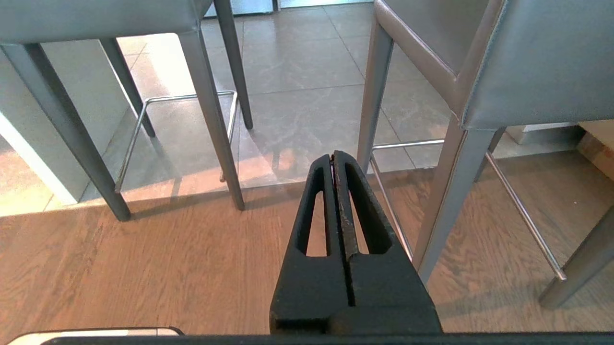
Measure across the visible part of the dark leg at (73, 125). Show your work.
Real span: about 45.7 cm
Edge pixels: (19, 45), (126, 204)
Apparent span = sqrt((126 - 19)^2 + (204 - 45)^2) = 192 px
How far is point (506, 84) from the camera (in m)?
0.303
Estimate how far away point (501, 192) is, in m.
0.959
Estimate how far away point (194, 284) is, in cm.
76.6
